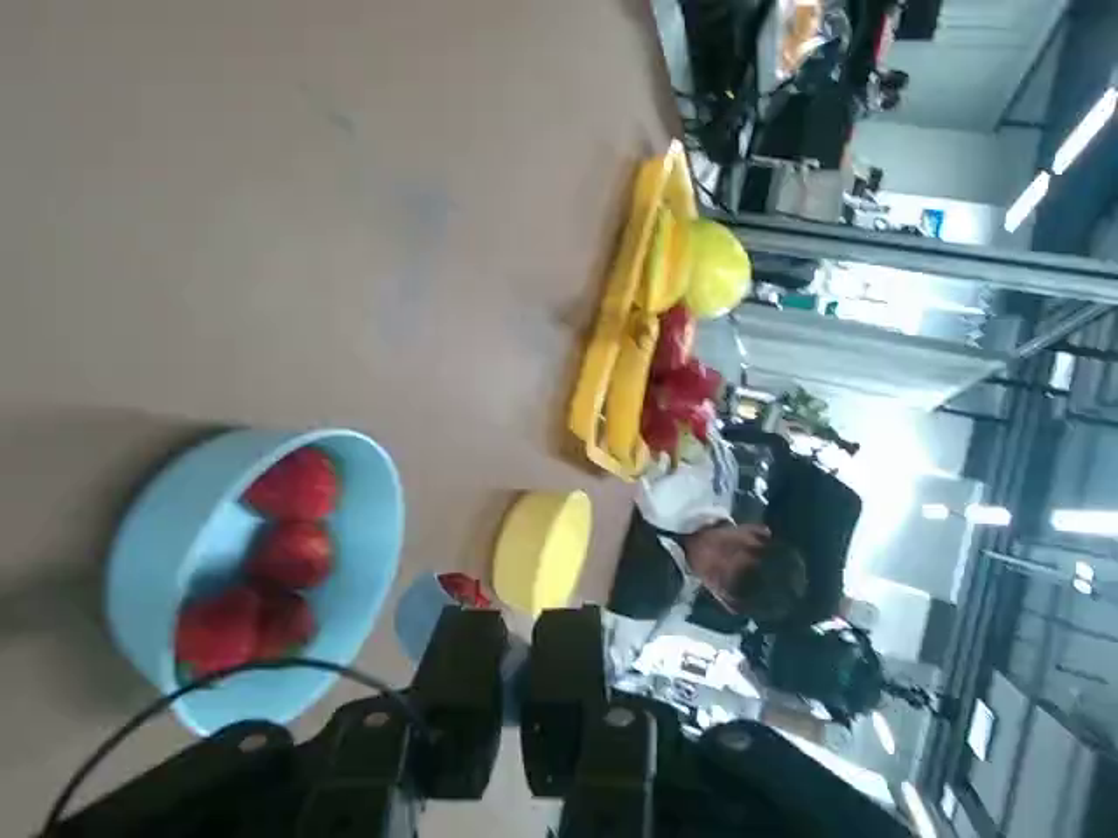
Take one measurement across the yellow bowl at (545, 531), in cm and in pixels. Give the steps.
True span ≈ 9.6 cm
Edge pixels: (525, 611), (555, 494)
Span in the image = √((555 − 525)² + (611 − 494)²) = 121 px
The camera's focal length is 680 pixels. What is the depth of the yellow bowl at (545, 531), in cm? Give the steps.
Distance = focal length × true span / span in the image = 680 × 9.6 / 121 = 54.0 cm
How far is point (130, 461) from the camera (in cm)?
23.2
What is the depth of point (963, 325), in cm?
620.8
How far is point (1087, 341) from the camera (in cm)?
572.2
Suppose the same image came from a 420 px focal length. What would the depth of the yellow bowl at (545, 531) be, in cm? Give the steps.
Distance = focal length × true span / span in the image = 420 × 9.6 / 121 = 33.3 cm
